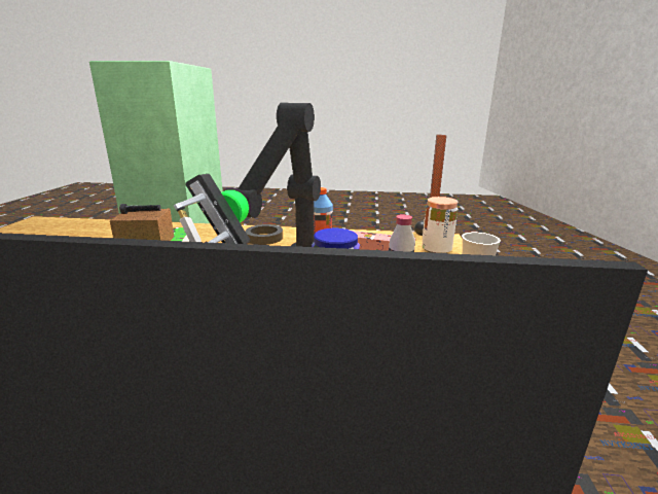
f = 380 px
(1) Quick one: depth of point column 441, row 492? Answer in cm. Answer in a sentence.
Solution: The distance from the camera to point column 441, row 492 is 52.6 cm.
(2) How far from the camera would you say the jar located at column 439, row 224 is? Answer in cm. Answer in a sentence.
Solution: The distance between the lens and the jar located at column 439, row 224 is 95.0 cm.
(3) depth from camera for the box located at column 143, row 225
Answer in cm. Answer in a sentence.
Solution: By my estimate, the box located at column 143, row 225 is 88.2 cm from the camera.
